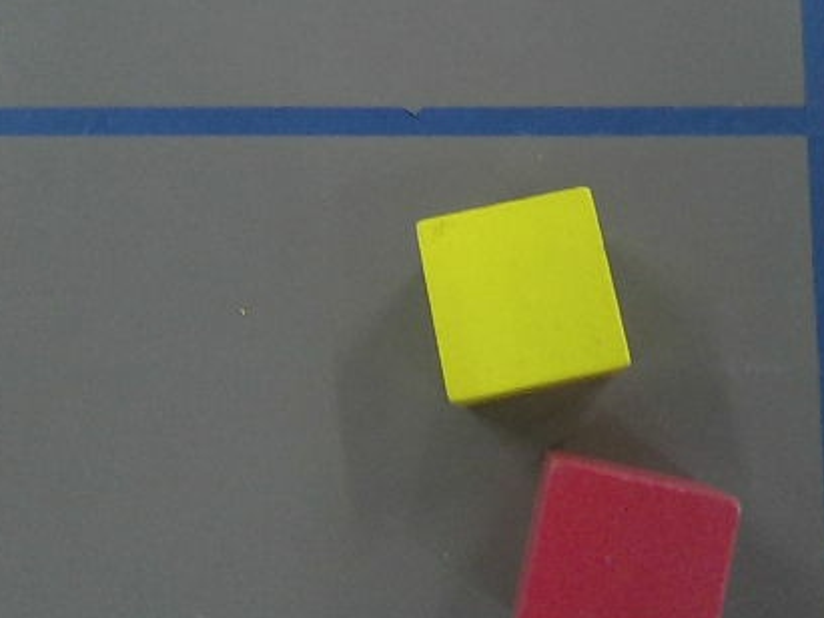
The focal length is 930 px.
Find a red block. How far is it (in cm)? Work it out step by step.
Location: (630, 546)
Opposite edges: (528, 553), (724, 595)
Size in the image = √((724 − 528)² + (595 − 553)²) = 200 px
Actual size ≈ 5.1 cm
Distance = focal length × actual size / size in the image = 930 × 5.1 / 200 = 23.7 cm
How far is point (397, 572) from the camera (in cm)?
28.8
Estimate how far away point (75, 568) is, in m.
0.29
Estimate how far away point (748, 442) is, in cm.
29.1
